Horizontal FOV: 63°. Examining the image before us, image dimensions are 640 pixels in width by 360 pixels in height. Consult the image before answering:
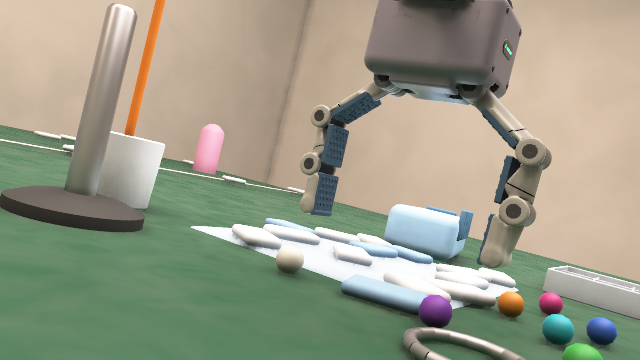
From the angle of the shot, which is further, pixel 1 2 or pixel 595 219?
pixel 595 219

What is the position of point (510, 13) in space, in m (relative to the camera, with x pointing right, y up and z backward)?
(0.104, 0.091, -0.286)

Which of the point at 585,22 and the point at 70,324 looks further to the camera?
the point at 585,22

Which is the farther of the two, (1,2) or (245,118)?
(245,118)

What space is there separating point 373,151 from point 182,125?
3.267ft

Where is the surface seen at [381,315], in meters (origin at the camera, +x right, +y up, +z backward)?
(0.033, -0.072, -0.279)

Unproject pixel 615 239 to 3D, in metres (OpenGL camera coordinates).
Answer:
(1.222, -0.246, -2.165)

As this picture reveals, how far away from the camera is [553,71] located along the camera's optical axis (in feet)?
7.786

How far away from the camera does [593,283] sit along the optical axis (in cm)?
54.0

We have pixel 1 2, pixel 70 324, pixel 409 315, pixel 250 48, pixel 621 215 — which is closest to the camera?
pixel 70 324

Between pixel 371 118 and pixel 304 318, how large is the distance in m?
2.643

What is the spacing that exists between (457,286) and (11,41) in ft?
6.410

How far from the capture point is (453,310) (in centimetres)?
34.0

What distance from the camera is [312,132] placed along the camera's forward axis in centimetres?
302.8

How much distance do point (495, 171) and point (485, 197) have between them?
13.0 centimetres

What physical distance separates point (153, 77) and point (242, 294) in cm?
226.7

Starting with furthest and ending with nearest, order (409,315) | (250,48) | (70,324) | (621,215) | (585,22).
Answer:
1. (250,48)
2. (585,22)
3. (621,215)
4. (409,315)
5. (70,324)

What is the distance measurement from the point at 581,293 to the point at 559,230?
190.2 cm

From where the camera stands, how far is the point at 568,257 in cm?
224.9

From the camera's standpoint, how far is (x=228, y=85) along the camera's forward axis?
273.9 cm

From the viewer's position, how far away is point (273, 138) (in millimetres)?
3134

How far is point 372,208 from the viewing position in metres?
2.767

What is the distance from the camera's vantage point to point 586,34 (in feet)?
7.608
